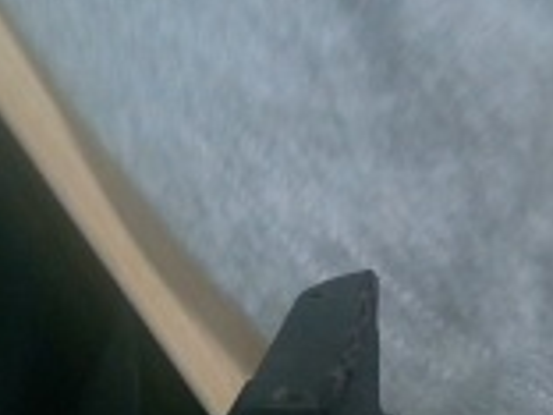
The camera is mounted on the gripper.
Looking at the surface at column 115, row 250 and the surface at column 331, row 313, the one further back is the surface at column 115, row 250.
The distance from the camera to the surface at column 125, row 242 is 5.9 inches.
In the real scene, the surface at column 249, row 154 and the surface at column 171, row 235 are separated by 0.9 inches, point to point.
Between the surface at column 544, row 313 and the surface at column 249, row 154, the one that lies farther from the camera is the surface at column 249, row 154.
